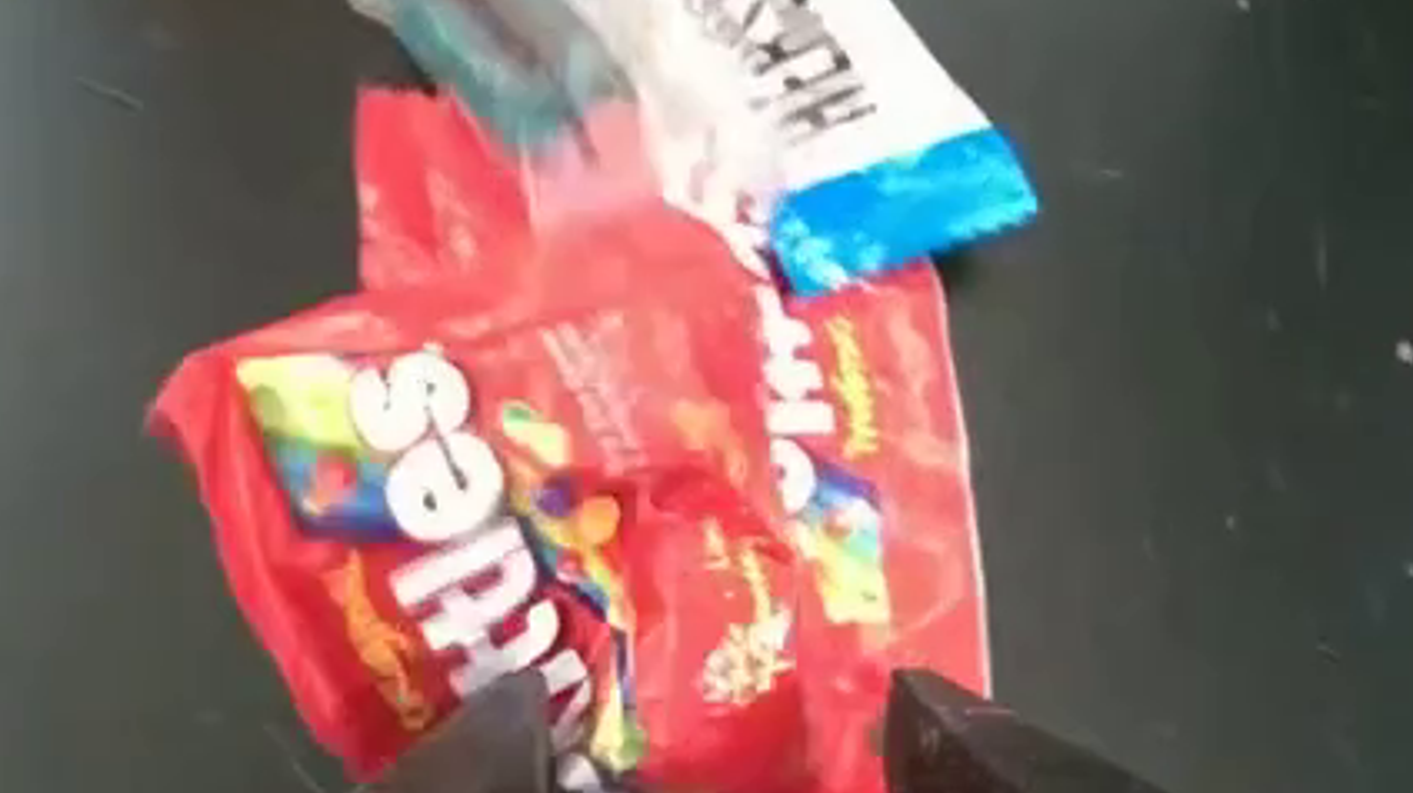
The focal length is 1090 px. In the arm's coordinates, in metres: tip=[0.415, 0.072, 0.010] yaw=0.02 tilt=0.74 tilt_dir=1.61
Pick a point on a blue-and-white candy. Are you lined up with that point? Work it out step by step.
Blue-and-white candy: pixel (778, 91)
Where the gripper would land, going straight down: (708, 734)
Error right in the image: about 0.012 m
Error up in the image: about 0.083 m
Image right, in the arm's axes = (cos(yaw), sin(yaw)) = (cos(0.02), sin(0.02)) = (1.000, 0.020)
Image up, in the arm's axes = (-sin(yaw), cos(yaw)) = (-0.020, 1.000)
Move = error right * image right + error up * image up = 0.012 * (1.000, 0.020) + 0.083 * (-0.020, 1.000) = (0.010, 0.083) m
Goal = tip + move = (0.415, 0.072) + (0.010, 0.083) = (0.425, 0.155) m
Distance to move = sqrt(0.010^2 + 0.083^2) = 0.084 m
Lined up (within 0.02 m)? 0.084 >= 0.02, so no
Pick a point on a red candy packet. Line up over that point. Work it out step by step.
Red candy packet: pixel (541, 528)
Where the gripper would land, going straight down: (708, 734)
Error right in the image: about -0.017 m
Error up in the image: about 0.019 m
Image right, in the arm's axes = (cos(yaw), sin(yaw)) = (cos(0.02), sin(0.02)) = (1.000, 0.020)
Image up, in the arm's axes = (-sin(yaw), cos(yaw)) = (-0.020, 1.000)
Move = error right * image right + error up * image up = -0.017 * (1.000, 0.020) + 0.019 * (-0.020, 1.000) = (-0.017, 0.019) m
Goal = tip + move = (0.415, 0.072) + (-0.017, 0.019) = (0.398, 0.091) m
Distance to move = sqrt((-0.017)^2 + 0.019^2) = 0.025 m
Lined up before the move (within 0.02 m)? 0.025 >= 0.02, so no
